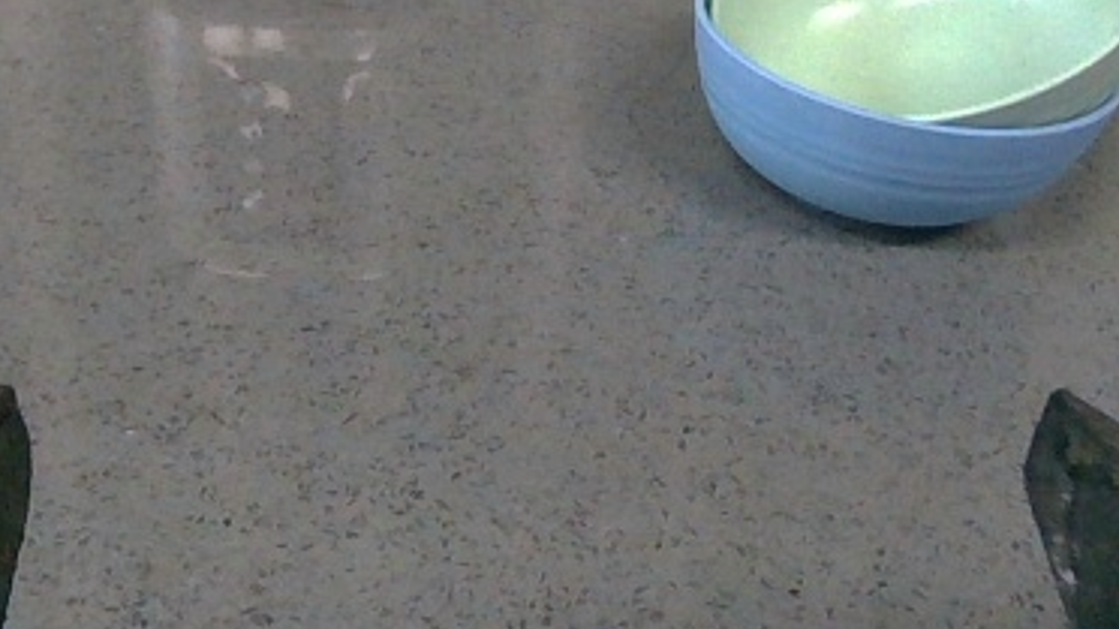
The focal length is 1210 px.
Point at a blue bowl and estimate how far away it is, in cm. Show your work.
Location: (864, 164)
Opposite edges: (699, 71), (1062, 171)
Size in pixels = √((1062 − 699)² + (171 − 71)²) = 377 px
Real size ≈ 11.4 cm
Distance from the camera = focal length × real size ÷ size in pixels = 1210 × 11.4 ÷ 377 = 36.6 cm
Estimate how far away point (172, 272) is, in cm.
36.0
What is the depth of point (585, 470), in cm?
29.9
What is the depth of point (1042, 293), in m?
0.367
